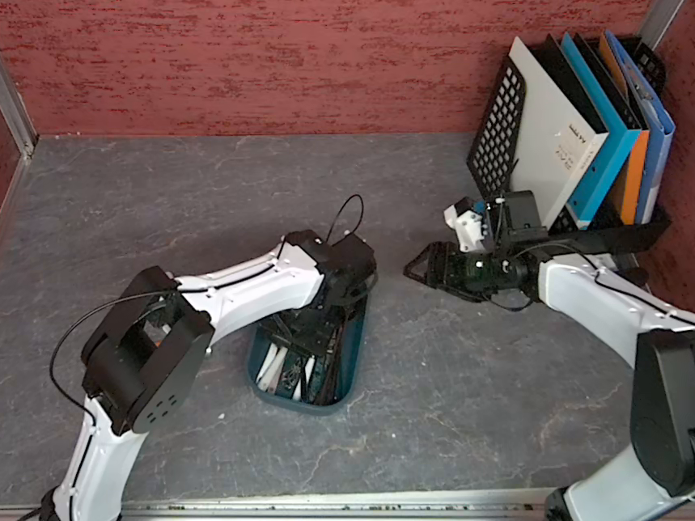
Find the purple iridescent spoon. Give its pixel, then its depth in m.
(348, 307), 0.936 m
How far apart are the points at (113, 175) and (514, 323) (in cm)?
78.9
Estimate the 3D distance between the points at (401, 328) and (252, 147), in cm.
48.2
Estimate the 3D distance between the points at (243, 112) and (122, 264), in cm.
40.3
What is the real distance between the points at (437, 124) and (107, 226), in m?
0.702
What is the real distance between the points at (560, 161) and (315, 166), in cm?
46.4
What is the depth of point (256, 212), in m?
1.117
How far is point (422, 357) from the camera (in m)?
0.935
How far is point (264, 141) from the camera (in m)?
1.236
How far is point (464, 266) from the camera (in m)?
0.821
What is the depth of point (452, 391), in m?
0.899
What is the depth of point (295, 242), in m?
0.679
